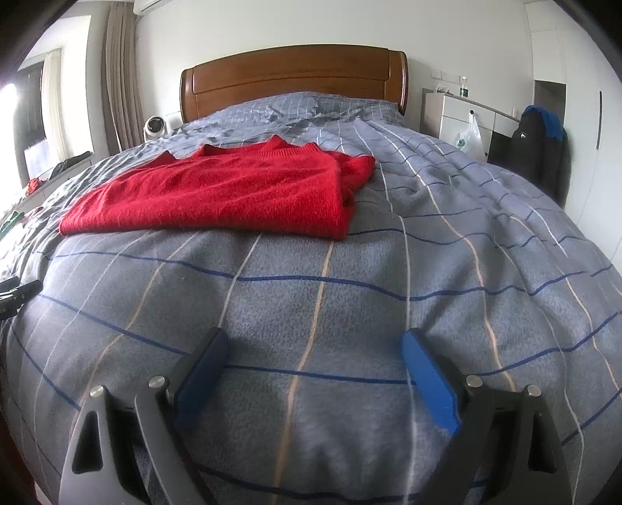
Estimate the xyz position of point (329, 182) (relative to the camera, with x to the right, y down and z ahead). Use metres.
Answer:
(0.010, -0.060, 0.163)

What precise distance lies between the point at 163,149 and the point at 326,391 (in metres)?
0.85

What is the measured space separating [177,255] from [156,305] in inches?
1.61

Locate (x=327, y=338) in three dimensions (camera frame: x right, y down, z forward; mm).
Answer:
(5, 28, 90)

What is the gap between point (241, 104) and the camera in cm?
122.7

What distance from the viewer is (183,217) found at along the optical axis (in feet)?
0.49

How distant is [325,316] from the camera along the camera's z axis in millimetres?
98

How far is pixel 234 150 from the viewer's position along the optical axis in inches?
13.27

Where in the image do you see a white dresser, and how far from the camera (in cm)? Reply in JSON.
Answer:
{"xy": [459, 113], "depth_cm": 103.1}

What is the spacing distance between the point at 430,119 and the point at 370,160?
1.51m

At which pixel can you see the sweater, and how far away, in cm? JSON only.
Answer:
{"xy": [233, 194], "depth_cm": 16.3}

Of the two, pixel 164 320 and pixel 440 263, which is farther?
pixel 440 263

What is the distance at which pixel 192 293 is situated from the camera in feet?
0.35

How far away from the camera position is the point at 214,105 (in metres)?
1.43

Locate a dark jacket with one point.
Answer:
(540, 144)

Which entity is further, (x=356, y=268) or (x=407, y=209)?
(x=407, y=209)

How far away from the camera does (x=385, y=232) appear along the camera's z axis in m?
0.15

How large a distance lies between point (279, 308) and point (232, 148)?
377mm

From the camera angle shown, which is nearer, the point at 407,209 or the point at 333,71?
the point at 407,209

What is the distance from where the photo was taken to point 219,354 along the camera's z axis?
0.268 ft
